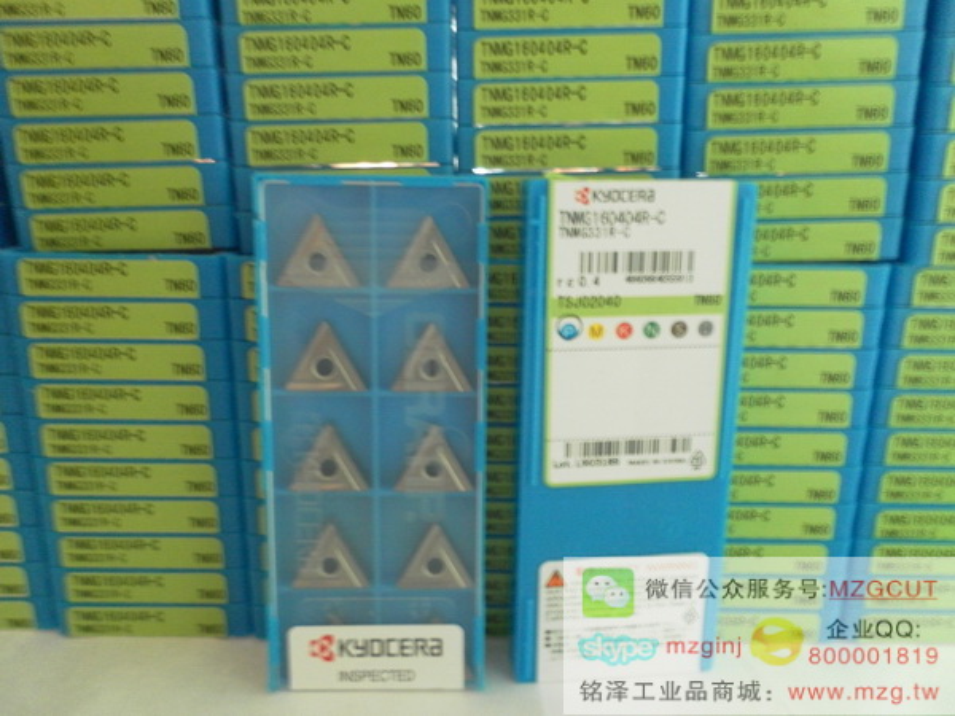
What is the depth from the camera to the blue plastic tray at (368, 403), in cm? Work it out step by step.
Edges: (371, 175), (368, 688)
Actual span across the line of sight ≈ 10.3 cm
Span in the image = √((371 − 368)² + (688 − 175)²) = 513 px
Focal length ≈ 770 px
Distance = focal length × actual span / span in the image = 770 × 10.3 / 513 = 15.5 cm
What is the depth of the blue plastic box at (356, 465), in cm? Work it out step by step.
Edges: (369, 177), (369, 688)
Actual span across the line of sight ≈ 10.3 cm
Span in the image = 688 − 177 = 511 px
Distance = focal length × actual span / span in the image = 770 × 10.3 / 511 = 15.5 cm
